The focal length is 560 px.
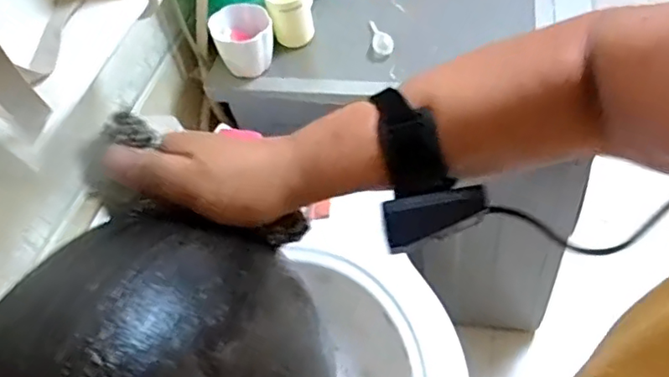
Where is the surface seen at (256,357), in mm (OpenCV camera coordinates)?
(-40, 87, 309)

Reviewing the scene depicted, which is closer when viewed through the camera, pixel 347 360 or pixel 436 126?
pixel 436 126

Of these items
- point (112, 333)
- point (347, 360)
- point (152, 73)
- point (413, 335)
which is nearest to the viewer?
point (112, 333)

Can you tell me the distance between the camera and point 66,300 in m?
0.28

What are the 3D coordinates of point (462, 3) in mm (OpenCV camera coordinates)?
(224, -323, 946)

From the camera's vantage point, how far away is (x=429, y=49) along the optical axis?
906 millimetres

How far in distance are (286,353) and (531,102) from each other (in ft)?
0.67

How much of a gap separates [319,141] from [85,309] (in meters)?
0.15

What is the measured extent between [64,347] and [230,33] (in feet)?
2.24

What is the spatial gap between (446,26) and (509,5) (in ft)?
0.40

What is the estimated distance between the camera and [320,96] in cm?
83.9

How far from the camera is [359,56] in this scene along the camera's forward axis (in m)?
0.89

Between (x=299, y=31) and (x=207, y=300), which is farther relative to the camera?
(x=299, y=31)

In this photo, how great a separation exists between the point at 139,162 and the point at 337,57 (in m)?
0.60

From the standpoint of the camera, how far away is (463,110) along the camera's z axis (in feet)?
1.12

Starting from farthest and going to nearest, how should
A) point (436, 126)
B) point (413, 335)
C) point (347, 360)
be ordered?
point (347, 360) → point (413, 335) → point (436, 126)

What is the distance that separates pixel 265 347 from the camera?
0.32 metres

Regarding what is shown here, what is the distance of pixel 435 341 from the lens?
2.066ft

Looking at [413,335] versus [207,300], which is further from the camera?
[413,335]

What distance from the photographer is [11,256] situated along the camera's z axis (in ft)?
2.15

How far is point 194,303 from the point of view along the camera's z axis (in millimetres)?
301

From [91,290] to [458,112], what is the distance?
222 millimetres

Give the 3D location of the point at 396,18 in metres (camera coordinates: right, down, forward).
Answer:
(0.104, -0.284, 0.919)
